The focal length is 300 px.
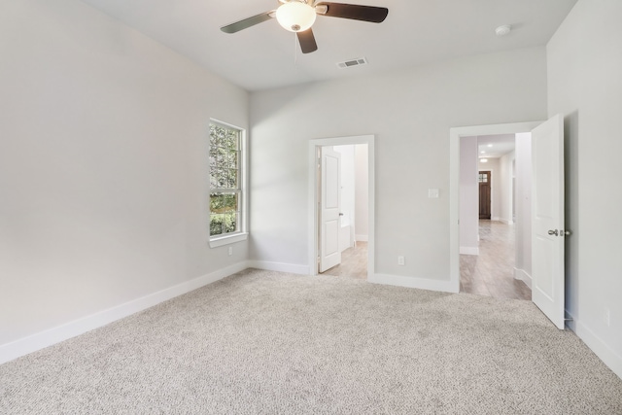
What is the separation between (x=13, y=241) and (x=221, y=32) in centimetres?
263

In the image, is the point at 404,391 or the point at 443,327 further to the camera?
the point at 443,327

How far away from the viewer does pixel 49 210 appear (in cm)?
249

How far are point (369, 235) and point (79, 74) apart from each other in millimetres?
3646

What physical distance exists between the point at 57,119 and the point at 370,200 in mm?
3491

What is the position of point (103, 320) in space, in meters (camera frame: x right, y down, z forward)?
(-1.97, 1.07, 2.88)

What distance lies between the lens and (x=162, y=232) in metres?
3.52

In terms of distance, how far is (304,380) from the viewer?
199 cm

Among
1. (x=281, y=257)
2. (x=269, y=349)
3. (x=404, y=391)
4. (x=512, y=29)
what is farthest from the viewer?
(x=281, y=257)

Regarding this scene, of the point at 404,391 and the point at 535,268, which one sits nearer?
the point at 404,391

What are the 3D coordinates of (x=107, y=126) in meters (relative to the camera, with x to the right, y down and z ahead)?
(-1.96, -0.78, 2.92)

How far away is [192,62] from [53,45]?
1580 millimetres

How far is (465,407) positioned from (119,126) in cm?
364

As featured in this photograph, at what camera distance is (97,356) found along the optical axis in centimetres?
231

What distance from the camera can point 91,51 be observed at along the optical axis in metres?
2.79

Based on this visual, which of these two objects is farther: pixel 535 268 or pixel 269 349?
pixel 535 268

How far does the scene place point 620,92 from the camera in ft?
6.74

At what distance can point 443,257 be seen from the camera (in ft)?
12.8

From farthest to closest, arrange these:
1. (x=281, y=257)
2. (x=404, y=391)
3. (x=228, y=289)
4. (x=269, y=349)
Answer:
(x=281, y=257) → (x=228, y=289) → (x=269, y=349) → (x=404, y=391)

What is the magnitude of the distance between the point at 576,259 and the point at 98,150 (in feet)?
14.7

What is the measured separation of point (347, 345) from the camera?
2471mm

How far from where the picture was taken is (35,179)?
2.40 meters

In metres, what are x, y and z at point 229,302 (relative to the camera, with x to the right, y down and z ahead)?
(-0.92, 1.08, 3.44)
